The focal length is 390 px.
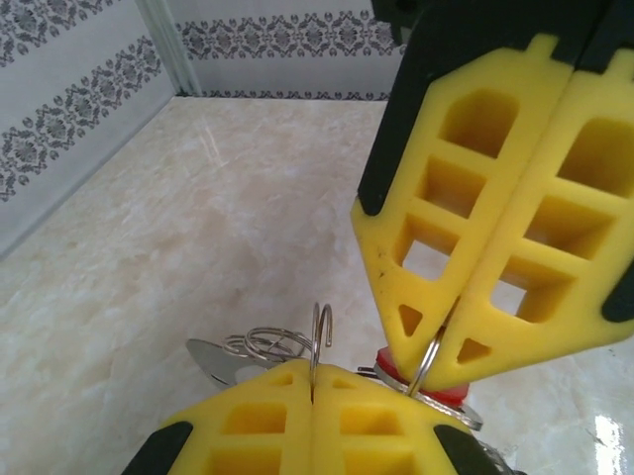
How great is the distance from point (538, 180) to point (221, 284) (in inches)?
14.93

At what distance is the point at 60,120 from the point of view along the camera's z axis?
1.935 ft

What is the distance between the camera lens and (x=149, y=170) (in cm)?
58.9

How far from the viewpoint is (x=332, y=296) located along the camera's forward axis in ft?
1.244

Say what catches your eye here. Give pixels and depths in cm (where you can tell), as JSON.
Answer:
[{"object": "red-headed key", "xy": [445, 395], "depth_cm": 8.4}, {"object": "silver key", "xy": [210, 363]}]

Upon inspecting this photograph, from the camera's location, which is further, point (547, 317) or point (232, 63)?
point (232, 63)

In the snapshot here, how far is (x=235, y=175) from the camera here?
54.0cm

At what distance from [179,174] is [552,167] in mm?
561

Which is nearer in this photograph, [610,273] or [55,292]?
[610,273]

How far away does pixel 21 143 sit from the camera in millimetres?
544

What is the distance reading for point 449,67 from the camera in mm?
65

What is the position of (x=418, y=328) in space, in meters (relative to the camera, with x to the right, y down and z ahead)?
(0.021, 0.017, 0.075)

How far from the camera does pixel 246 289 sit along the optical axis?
0.403m

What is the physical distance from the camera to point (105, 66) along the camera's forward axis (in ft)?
2.120

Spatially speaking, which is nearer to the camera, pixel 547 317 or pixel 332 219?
pixel 547 317

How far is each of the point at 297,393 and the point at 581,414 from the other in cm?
29.4

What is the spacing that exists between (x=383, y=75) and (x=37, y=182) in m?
0.567

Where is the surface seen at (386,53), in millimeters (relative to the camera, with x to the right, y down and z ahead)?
(123, -301, 624)
